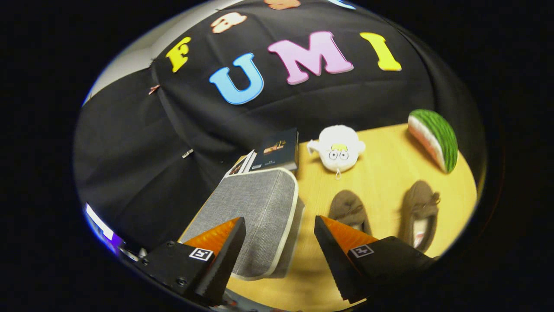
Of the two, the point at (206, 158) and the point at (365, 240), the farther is the point at (206, 158).
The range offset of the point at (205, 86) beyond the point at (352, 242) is 63.1 cm.
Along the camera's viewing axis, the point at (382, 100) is 54.9 cm out.
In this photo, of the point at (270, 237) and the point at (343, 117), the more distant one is the point at (343, 117).
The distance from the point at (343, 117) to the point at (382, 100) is 26.8 cm.
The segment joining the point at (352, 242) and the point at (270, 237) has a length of 14.0 cm.
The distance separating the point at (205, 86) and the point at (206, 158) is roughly 67.0 cm.
